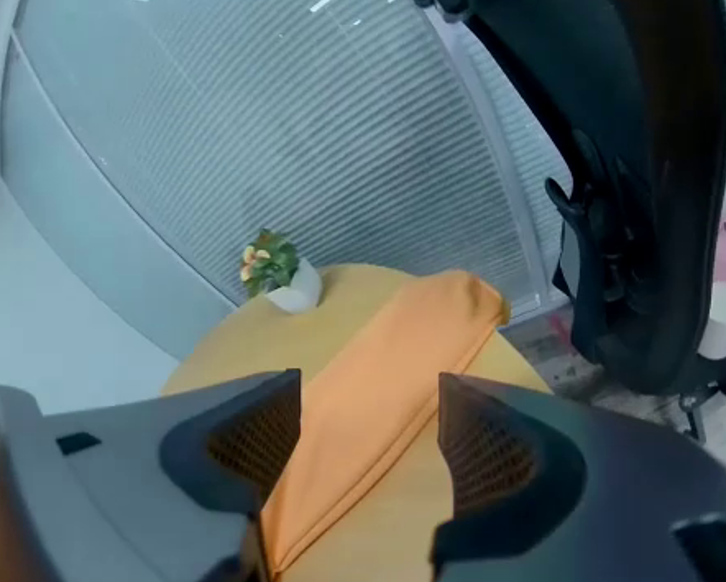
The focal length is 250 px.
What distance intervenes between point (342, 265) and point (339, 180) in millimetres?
282

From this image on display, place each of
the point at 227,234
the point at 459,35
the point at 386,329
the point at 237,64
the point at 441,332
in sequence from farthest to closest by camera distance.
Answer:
1. the point at 227,234
2. the point at 237,64
3. the point at 459,35
4. the point at 386,329
5. the point at 441,332

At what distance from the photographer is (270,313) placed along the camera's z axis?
0.513m

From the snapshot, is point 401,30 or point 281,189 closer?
point 401,30

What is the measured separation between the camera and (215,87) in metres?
0.445

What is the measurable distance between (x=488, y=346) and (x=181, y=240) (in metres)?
1.028

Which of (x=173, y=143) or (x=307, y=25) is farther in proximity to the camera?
(x=173, y=143)

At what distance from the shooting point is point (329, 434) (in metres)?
0.233

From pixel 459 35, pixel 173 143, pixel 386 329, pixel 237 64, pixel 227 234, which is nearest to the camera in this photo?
pixel 386 329

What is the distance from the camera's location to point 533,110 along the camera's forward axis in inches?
12.98

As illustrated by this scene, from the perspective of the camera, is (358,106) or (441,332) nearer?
(441,332)

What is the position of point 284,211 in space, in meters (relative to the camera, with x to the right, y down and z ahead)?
(-0.232, -0.230, 0.688)

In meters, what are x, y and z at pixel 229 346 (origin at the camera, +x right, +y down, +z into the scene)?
(-0.298, 0.129, 0.524)

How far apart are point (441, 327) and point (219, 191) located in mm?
742

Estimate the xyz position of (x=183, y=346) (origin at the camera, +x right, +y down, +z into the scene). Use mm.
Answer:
(-1145, 383, 1411)

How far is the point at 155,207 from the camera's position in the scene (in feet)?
2.349

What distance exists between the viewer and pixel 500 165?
1.687 ft

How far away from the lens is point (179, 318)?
3.841 feet

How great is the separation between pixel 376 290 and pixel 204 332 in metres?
1.265

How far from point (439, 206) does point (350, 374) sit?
52.8cm

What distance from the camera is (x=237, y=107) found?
1.586ft

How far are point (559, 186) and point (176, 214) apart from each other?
1.072 metres

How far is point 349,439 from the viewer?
0.715 ft
